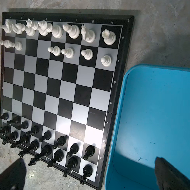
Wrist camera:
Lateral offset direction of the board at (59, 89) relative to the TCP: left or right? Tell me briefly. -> Compared with the jaws, the board at (59, 89) is off to the left.
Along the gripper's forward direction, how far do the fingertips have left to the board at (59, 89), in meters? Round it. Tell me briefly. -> The approach depth from the fingertips to the board at (59, 89) is about 0.16 m.
